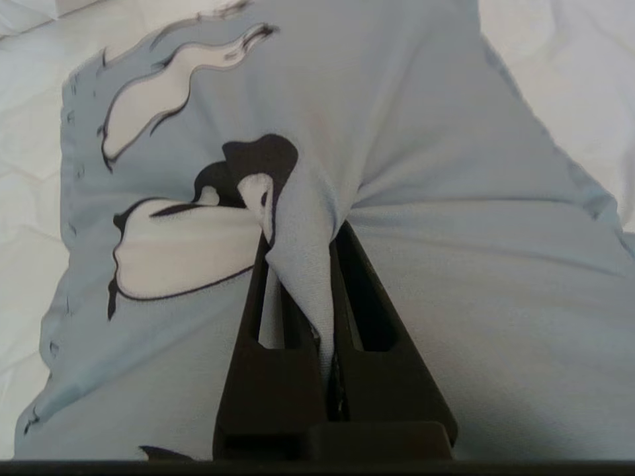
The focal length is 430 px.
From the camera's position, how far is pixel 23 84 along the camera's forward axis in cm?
73.4

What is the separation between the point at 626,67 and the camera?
0.58 metres

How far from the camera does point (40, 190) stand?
61.8 cm

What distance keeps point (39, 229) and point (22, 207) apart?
0.06 m

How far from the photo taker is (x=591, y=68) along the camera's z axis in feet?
1.91

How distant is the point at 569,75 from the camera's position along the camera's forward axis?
0.58 meters

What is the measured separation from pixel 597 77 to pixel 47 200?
768 millimetres

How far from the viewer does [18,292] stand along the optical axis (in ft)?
1.78

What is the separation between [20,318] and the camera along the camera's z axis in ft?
1.72

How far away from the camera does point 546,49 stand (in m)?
0.61

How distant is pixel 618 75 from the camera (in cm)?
57.1

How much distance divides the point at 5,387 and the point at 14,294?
0.410 feet

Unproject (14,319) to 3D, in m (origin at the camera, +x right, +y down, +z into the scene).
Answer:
(-0.400, 0.108, 0.525)

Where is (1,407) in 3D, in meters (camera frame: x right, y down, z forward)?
(-0.379, 0.204, 0.475)

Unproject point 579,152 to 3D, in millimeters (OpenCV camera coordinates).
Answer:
(306, -101, 532)
